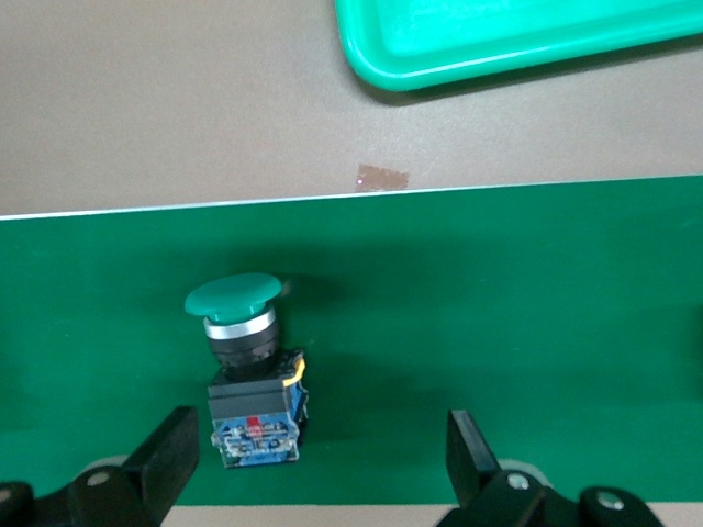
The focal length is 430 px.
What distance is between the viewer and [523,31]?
0.225 meters

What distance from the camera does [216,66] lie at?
24.0 cm

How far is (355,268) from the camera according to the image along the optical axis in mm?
182

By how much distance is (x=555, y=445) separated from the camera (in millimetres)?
191

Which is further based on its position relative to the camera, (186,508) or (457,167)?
(186,508)

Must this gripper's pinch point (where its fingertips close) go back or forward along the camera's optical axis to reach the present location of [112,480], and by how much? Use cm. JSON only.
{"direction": "back", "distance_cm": 5.9}

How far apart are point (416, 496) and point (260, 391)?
3.93 inches

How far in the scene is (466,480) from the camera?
123 mm

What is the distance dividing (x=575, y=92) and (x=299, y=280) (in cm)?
18.2

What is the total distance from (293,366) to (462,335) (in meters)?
0.074

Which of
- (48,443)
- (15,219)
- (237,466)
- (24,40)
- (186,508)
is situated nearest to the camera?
(237,466)

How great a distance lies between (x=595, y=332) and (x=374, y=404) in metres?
0.101

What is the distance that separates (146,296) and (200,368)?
4.1cm

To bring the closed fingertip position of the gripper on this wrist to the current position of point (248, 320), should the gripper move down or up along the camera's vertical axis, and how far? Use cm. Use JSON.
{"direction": "up", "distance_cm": 3.8}

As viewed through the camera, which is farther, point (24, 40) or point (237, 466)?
point (24, 40)

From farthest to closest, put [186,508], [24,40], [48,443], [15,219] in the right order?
1. [186,508]
2. [24,40]
3. [48,443]
4. [15,219]

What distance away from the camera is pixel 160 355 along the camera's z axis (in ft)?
0.641

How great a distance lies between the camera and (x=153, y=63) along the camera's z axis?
9.52 inches

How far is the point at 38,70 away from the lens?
0.810 feet

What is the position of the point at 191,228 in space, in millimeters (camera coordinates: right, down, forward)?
(-70, -16, 183)

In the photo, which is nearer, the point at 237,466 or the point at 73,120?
the point at 237,466

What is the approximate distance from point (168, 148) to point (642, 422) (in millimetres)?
282

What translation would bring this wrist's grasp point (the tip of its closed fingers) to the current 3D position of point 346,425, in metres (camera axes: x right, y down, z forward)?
(0.007, 0.014, 0.032)

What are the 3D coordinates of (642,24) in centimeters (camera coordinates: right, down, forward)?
(14.0, -11.7, 20.5)

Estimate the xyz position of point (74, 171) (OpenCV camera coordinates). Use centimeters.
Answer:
(-17.1, -5.7, 25.6)

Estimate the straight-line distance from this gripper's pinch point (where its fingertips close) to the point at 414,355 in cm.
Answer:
4.9

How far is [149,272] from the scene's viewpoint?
7.41 inches
